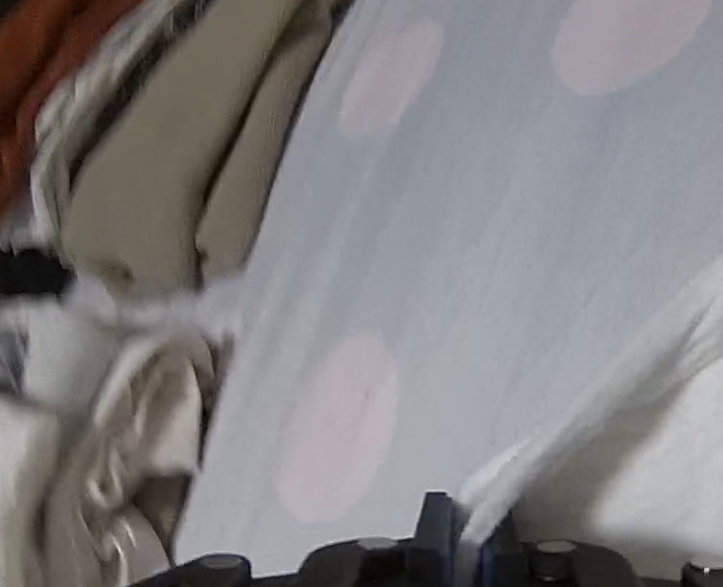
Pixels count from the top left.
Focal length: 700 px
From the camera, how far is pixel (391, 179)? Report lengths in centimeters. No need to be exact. 30 centimeters
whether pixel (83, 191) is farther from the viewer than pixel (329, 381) Yep
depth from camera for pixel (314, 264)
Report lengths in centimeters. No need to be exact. 33 centimeters
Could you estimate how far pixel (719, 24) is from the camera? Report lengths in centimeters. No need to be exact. 18 centimeters
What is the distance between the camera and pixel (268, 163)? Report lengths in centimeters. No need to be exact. 43 centimeters
